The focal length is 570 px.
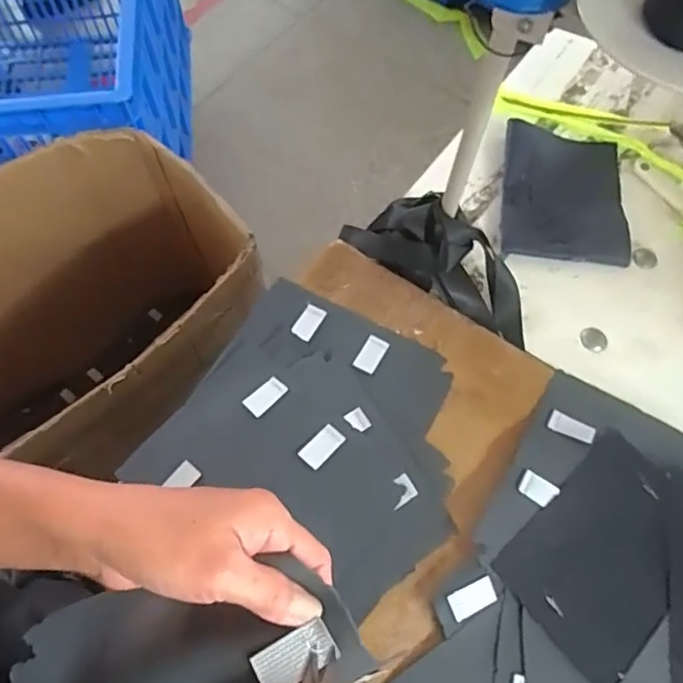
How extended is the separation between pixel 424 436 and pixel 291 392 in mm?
124

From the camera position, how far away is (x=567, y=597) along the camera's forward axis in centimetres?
43.8

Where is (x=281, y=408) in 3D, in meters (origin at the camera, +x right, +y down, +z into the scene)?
(-0.053, 0.059, 0.502)

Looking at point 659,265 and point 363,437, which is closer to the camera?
point 363,437

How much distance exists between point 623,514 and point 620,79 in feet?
1.765

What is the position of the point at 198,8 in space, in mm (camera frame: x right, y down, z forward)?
(-561, -1304, 2249)

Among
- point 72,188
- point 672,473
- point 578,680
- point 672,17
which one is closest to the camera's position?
point 672,17

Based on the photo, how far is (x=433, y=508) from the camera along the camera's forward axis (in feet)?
1.563

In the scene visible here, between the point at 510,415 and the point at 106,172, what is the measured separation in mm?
769

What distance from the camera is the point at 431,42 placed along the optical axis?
1.782 meters

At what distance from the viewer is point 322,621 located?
264 mm

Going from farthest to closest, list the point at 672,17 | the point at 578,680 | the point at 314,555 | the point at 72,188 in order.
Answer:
the point at 72,188, the point at 578,680, the point at 672,17, the point at 314,555

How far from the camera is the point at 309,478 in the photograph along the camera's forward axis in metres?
0.474

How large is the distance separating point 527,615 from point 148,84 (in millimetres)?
1132

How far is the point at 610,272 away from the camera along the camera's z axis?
1.934ft

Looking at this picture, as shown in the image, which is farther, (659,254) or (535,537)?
(659,254)

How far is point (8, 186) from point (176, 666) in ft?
2.843

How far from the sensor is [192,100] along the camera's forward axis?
6.000 feet

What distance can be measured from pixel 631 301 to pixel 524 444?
0.209 m

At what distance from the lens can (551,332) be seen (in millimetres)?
560

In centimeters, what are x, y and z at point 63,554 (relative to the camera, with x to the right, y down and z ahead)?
(-12.4, 9.5, 25.5)

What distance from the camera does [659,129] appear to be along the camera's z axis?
661mm

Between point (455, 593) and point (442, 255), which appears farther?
point (442, 255)
